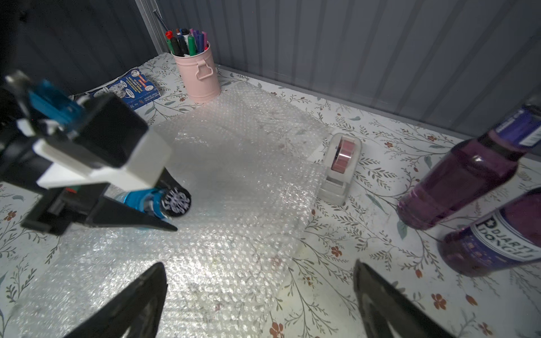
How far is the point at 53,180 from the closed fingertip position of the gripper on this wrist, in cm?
14.9

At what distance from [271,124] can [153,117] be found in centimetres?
30.6

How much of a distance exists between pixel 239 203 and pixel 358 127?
0.311m

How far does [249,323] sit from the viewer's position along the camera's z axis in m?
0.240

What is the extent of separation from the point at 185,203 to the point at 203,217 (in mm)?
123

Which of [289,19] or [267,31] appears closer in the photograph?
[289,19]

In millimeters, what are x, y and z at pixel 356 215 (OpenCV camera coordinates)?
(156, 76, 314)

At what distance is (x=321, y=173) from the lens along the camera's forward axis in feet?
1.040

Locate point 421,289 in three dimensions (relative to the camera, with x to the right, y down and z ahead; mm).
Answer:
(211, 152, 251)

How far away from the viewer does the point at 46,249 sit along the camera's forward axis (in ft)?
1.001

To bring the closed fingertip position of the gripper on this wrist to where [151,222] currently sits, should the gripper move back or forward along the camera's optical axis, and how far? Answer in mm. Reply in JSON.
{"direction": "forward", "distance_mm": 94}

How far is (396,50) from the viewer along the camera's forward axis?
383 millimetres

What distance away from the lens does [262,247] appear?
0.292m

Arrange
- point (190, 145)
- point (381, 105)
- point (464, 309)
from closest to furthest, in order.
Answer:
point (464, 309) → point (190, 145) → point (381, 105)

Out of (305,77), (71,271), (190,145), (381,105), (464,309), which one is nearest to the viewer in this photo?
(464,309)

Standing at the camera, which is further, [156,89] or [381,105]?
[156,89]

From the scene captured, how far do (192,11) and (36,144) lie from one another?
662 mm

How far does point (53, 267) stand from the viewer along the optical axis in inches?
11.38

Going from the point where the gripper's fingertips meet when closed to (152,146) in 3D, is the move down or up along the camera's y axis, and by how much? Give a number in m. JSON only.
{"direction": "up", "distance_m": 0.061}

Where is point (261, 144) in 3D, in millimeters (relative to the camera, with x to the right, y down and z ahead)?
(-3, -43, 417)

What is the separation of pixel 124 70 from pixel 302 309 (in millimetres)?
821

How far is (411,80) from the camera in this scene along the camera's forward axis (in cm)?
40.1

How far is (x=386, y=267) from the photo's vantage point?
0.880 feet

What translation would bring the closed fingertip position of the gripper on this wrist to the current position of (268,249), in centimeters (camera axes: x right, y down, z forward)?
(0.9, 6.8, 19.5)

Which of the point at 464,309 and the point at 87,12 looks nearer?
the point at 464,309

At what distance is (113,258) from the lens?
292 millimetres

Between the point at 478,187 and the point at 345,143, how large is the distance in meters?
0.163
